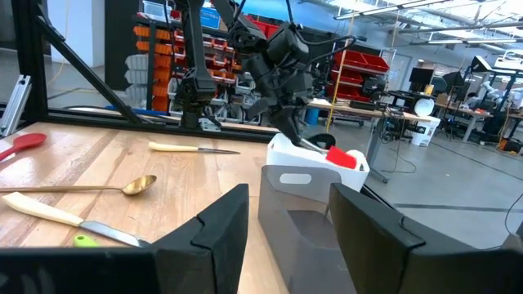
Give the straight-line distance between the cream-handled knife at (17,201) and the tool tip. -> The gap is 401 mm.
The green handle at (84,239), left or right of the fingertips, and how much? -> Around 213 mm left.
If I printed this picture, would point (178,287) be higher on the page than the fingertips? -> No.
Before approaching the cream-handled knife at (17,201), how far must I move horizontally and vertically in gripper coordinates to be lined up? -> You'd move 326 mm left and 126 mm down.
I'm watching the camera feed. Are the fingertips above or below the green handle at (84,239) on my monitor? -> In the photo, the fingertips are above the green handle at (84,239).
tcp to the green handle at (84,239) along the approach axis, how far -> 146 mm forward.
